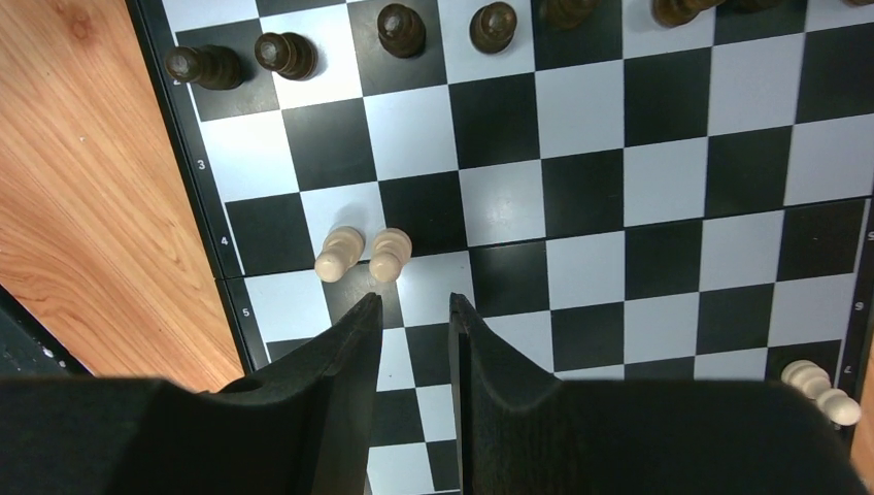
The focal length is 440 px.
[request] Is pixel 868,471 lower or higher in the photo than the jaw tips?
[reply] Lower.
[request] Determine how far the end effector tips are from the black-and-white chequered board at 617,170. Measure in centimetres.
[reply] 9.3
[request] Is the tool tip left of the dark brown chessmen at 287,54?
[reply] No.
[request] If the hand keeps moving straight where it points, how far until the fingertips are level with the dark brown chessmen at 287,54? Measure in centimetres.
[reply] 5.2
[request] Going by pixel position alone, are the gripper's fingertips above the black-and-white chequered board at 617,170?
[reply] No.
